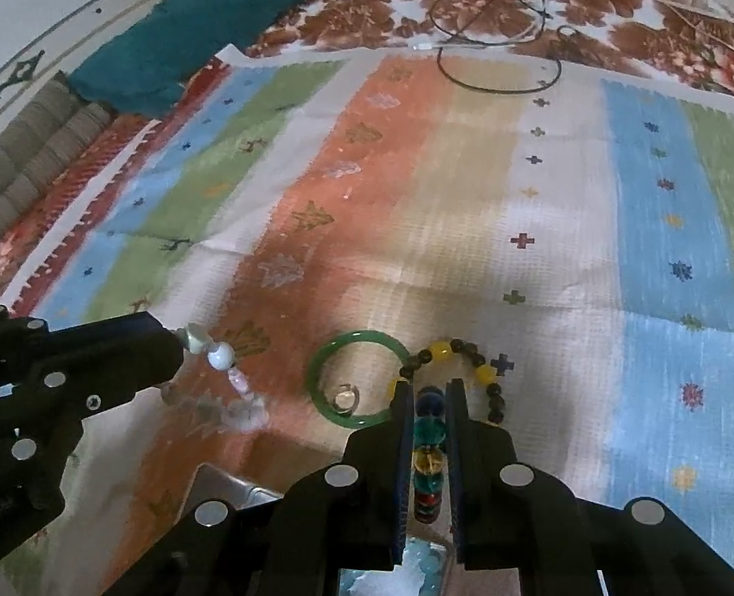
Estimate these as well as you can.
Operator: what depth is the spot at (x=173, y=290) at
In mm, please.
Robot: 366
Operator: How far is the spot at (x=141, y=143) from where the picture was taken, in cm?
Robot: 56.9
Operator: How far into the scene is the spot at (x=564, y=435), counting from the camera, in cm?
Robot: 23.2
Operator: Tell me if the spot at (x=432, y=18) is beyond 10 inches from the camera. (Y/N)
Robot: Y.
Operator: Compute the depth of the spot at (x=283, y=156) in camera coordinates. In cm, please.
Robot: 45.4
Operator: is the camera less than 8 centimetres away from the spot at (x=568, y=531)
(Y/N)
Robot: Y.
